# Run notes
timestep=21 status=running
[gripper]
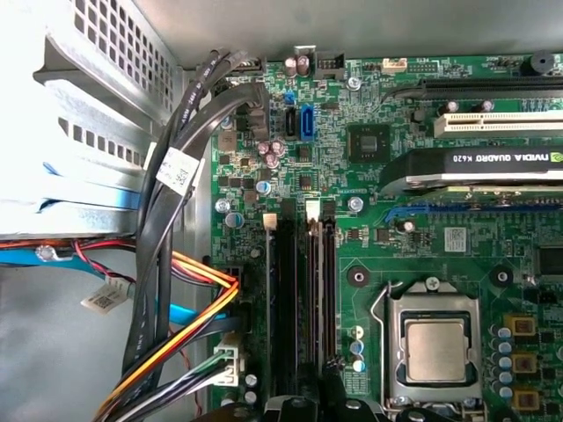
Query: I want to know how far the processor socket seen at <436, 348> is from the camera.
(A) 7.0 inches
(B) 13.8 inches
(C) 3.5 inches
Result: A
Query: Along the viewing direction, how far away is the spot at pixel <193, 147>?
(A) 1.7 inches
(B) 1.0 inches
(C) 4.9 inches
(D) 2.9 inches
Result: C
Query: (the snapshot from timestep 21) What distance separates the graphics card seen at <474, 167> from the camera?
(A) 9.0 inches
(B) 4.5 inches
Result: B
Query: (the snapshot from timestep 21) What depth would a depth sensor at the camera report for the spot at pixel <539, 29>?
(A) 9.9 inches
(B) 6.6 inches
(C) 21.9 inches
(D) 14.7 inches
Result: B
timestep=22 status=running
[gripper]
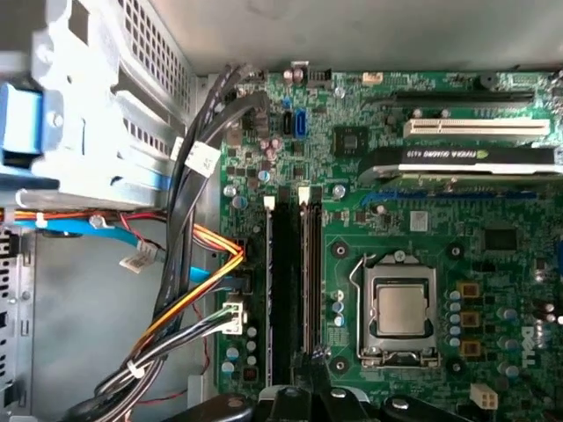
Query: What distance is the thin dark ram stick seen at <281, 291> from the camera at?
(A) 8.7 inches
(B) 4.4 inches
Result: A
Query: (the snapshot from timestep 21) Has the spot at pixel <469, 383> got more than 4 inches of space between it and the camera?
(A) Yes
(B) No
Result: A
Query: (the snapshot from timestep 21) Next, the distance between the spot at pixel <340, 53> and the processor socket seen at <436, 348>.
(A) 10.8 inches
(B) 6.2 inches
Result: B
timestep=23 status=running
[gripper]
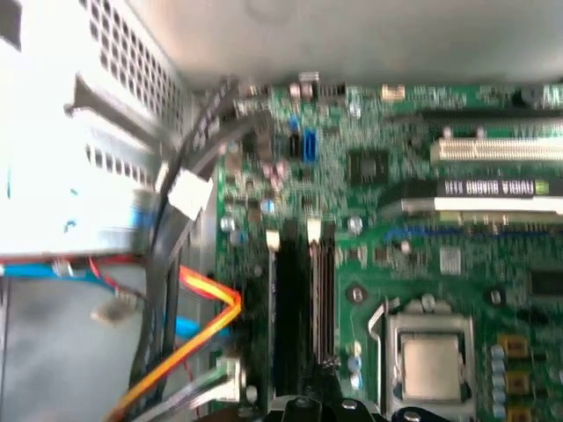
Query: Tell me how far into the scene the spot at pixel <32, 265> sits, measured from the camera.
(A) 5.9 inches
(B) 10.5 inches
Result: A
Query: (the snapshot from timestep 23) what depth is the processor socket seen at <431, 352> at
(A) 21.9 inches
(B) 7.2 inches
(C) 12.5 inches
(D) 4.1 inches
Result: B
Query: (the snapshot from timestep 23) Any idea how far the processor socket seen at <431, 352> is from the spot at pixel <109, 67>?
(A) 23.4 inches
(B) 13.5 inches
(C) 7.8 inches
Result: C
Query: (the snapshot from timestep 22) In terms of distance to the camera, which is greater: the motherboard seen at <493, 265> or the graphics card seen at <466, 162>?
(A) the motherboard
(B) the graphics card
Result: A
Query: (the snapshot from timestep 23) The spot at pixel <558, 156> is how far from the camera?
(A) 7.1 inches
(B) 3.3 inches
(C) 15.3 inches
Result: A
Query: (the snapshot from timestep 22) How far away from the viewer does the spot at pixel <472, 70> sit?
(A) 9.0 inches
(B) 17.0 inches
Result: A
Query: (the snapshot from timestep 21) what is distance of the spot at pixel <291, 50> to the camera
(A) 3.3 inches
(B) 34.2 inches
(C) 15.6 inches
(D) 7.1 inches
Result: D
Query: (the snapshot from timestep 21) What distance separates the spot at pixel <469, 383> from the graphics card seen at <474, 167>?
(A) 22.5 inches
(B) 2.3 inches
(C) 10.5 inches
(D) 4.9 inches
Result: D
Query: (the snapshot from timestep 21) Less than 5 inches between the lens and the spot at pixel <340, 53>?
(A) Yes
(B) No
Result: B
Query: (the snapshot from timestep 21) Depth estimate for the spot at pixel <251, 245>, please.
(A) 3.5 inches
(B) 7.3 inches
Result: B
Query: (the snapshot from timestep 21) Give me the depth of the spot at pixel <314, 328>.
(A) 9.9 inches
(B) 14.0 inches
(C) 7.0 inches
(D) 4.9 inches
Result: C
